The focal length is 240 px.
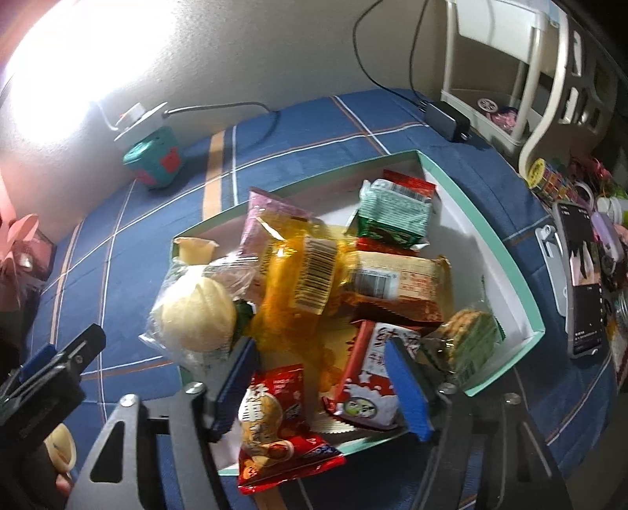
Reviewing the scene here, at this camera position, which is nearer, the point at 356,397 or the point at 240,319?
the point at 356,397

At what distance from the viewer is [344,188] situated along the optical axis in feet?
0.805

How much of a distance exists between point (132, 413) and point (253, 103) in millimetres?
443

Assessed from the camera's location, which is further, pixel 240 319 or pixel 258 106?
pixel 258 106

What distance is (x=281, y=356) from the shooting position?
6.26 inches

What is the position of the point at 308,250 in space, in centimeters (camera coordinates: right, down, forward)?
(-0.6, -1.6, 14.9)

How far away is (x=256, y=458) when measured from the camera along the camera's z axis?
0.111 metres

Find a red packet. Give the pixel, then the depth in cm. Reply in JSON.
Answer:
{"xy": [275, 424], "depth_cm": 12.6}

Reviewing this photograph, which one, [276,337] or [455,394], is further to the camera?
[276,337]

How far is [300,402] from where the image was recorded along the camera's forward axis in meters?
0.148

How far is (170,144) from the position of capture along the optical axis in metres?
0.288

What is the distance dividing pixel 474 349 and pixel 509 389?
0.074 m

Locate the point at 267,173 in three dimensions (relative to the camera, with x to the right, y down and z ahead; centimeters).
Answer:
(-6.4, -13.1, 28.2)

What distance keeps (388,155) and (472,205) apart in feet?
0.337

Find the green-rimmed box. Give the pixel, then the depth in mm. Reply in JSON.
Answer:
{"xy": [510, 275], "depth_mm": 164}

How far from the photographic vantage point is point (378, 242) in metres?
0.186

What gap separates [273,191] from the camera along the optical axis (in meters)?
0.227

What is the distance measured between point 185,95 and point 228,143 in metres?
0.134

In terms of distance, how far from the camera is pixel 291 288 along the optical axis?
0.475 ft
